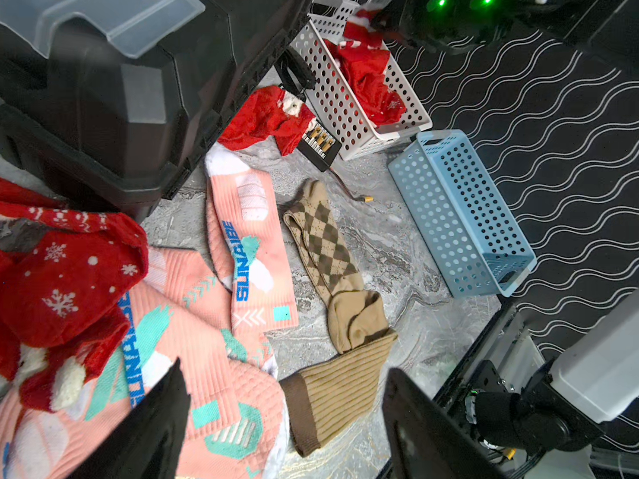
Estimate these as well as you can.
Input: Is point (264,366) more remote from the camera than point (311,202)? Answer yes or no.
Output: No
Input: What's the distance between point (264,366) and point (96,238) (centimetres)?
Output: 19.4 cm
Input: Depth reading at point (390,270) (centimetres)?
Output: 49.0 cm
Input: Which one is deeper in the image, point (285,35) or point (568,217)?
Output: Point (568,217)
Input: What is the depth value of point (499,433) (centimetres)?
Output: 42.8 cm
